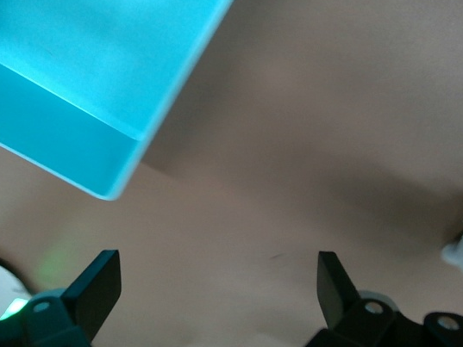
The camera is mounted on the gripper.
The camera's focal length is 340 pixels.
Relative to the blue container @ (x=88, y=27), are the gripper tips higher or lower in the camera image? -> Lower.
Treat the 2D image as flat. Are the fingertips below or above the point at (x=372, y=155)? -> Below.
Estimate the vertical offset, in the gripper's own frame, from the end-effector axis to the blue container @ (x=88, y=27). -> 16.6 centimeters up.
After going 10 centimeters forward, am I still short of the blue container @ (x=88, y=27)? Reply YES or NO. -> YES.
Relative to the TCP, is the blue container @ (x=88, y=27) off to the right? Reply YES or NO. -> NO.
